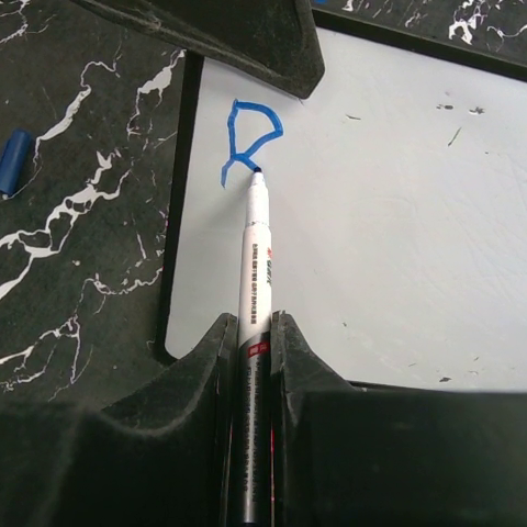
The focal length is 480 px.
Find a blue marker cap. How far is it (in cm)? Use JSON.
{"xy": [18, 143], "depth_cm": 29.6}
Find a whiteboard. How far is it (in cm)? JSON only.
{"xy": [509, 216], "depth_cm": 20.9}
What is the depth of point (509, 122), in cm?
17.4
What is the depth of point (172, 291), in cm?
24.2
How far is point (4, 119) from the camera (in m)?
0.304
